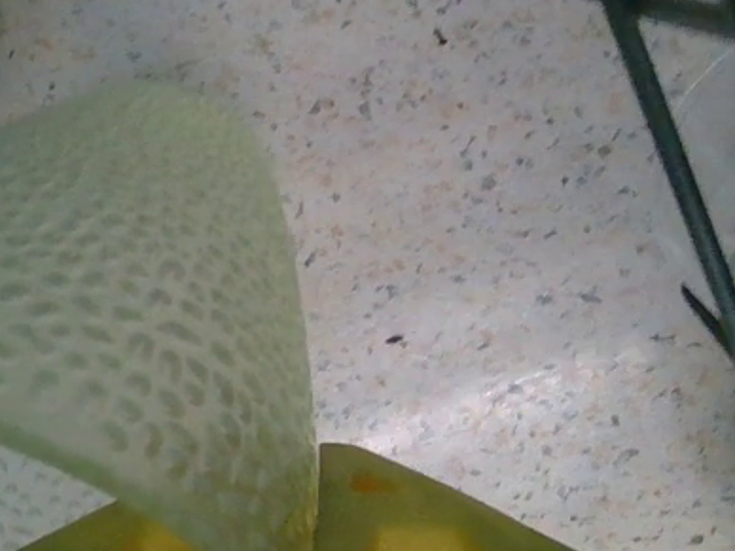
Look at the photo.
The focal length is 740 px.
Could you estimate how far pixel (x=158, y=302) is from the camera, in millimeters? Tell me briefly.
71 millimeters or so.
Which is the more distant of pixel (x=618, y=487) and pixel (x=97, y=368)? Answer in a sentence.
The more distant is pixel (x=618, y=487).
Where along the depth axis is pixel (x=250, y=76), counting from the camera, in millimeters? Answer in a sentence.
I'd say 172 millimeters.
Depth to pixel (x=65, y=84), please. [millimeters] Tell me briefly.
About 168 millimeters from the camera.
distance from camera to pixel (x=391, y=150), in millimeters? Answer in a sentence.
It's roughly 181 millimeters from the lens.
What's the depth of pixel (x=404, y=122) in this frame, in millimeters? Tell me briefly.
Approximately 179 millimeters.
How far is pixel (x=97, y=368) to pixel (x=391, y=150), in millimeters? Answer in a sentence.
I get 130 millimeters.
